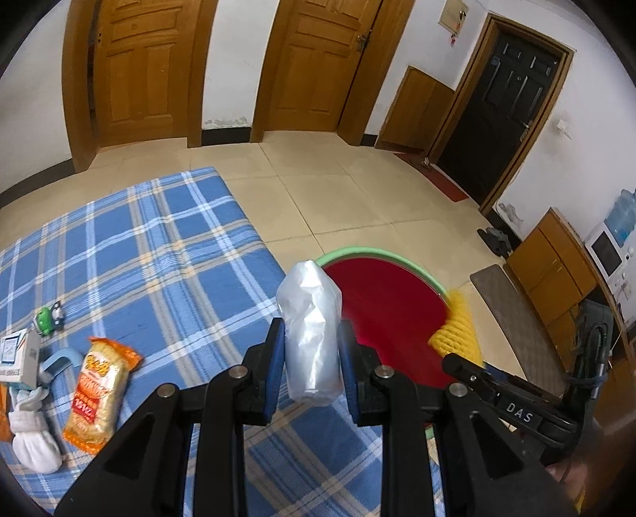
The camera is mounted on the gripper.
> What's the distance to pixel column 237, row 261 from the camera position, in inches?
9.0 in.
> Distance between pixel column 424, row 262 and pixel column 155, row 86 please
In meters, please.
2.046 m.
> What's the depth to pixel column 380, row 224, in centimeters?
129.3 cm.
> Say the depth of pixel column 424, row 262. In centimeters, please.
118.3 cm.
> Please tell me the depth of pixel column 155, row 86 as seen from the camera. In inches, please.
41.8 in.
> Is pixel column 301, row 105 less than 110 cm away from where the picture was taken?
Nope.
